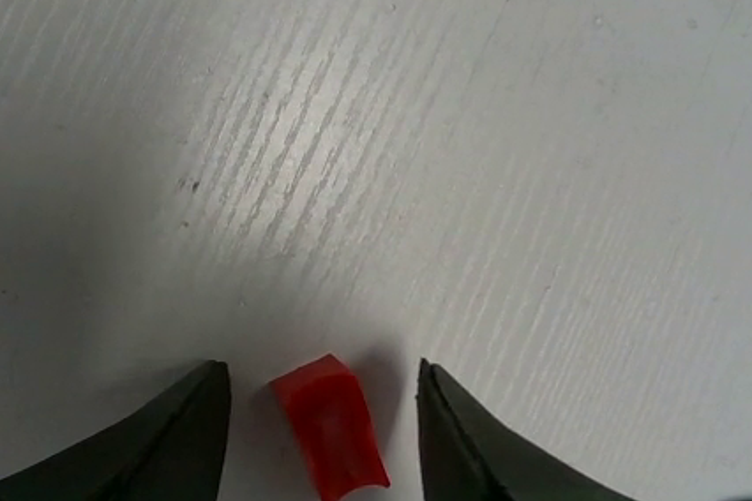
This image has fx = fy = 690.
Operator: In a straight line, how far is the small red plastic lego brick from the fingertips?
Robot: 1.2 centimeters.
